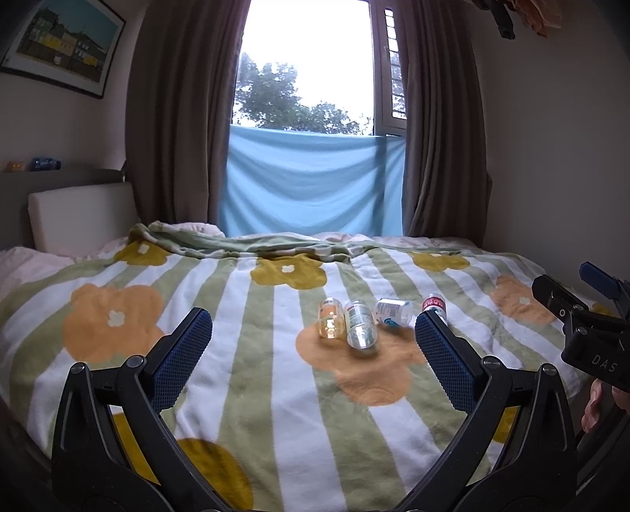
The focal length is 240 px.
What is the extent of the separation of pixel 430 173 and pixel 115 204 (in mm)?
1629

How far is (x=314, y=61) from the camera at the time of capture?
1.20 m

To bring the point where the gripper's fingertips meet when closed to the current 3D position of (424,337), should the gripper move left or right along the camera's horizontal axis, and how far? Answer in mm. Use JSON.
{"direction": "right", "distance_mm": 51}

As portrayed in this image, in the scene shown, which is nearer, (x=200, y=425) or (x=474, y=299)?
(x=200, y=425)

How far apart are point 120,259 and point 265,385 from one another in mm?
665

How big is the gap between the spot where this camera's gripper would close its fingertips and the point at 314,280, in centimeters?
62.1

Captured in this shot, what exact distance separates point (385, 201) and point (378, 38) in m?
1.15

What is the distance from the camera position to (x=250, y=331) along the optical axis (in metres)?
0.49

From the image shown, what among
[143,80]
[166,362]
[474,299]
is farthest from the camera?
[143,80]

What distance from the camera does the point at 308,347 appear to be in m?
0.45

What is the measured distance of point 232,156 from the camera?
1241 mm

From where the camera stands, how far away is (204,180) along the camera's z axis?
106.7cm

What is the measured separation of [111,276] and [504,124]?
6.362 feet

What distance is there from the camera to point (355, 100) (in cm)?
130.2

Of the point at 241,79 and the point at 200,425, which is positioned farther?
the point at 241,79

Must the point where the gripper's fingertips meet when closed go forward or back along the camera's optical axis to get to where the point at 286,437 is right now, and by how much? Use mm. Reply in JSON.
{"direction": "forward", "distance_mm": 108}

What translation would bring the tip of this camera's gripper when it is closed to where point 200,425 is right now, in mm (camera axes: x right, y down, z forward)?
(-157, 216, 100)

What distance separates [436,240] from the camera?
1227 mm

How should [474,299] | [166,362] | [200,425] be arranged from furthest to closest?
[474,299] > [200,425] > [166,362]

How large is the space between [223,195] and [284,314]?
3.122ft

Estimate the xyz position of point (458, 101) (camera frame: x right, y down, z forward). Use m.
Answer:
(0.896, -0.877, 1.134)

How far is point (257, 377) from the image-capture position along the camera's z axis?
0.36 m

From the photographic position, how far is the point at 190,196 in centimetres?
105.5

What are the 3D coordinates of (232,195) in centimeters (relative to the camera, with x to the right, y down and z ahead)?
(-47.0, -26.0, 129.8)

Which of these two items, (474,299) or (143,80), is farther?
(143,80)

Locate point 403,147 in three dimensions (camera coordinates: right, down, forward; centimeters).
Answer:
(54.1, -57.7, 134.8)

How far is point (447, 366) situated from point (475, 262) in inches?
35.89
